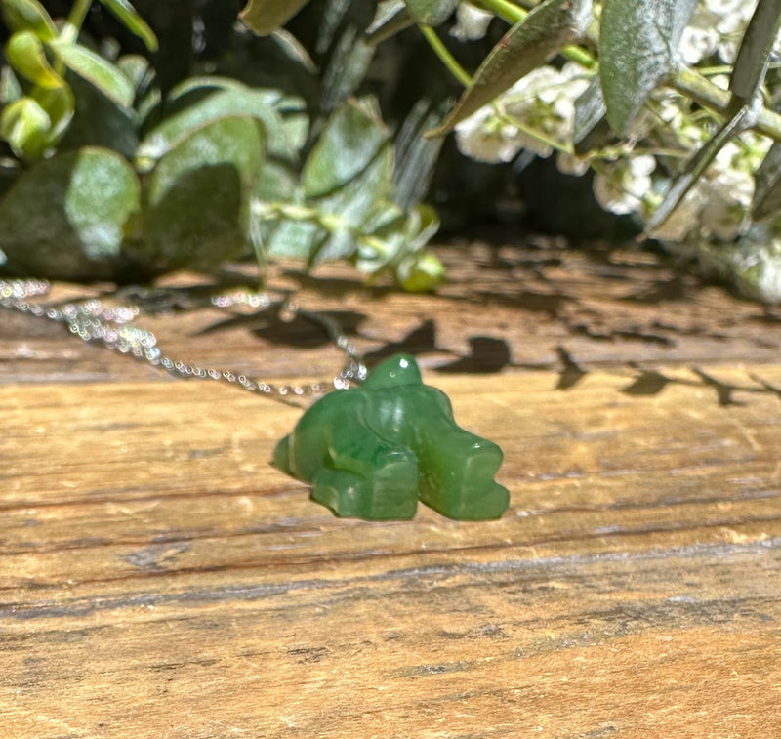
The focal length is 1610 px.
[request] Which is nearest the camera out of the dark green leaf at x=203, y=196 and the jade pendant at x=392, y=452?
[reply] The jade pendant
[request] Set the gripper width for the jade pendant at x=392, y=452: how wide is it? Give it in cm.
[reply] ~2.1 centimeters
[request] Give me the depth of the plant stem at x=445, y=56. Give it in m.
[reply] ~0.182 meters
